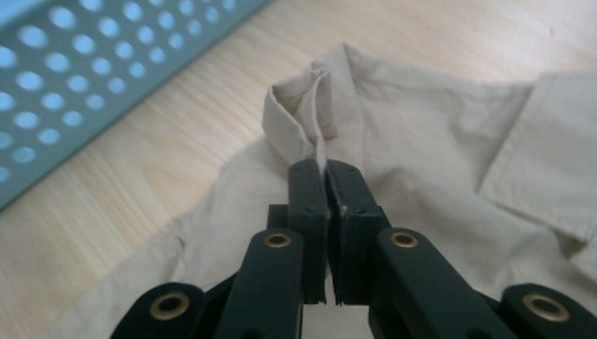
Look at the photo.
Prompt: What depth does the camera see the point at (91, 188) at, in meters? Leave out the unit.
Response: 0.18

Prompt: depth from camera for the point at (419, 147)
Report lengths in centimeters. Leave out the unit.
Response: 17

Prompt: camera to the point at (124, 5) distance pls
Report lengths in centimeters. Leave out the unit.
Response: 16

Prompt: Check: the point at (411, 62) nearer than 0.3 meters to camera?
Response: Yes

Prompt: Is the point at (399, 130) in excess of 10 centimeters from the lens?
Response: Yes

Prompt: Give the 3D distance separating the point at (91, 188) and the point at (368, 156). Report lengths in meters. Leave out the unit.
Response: 0.15

